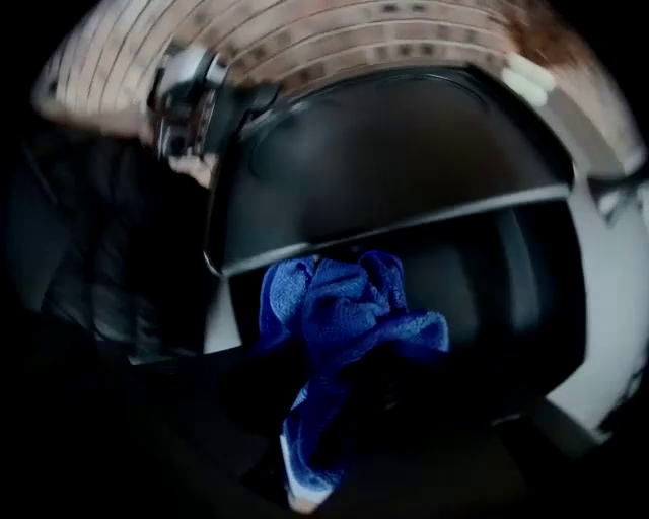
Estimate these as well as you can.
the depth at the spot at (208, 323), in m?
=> 0.208
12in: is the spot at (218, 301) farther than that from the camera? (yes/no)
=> No
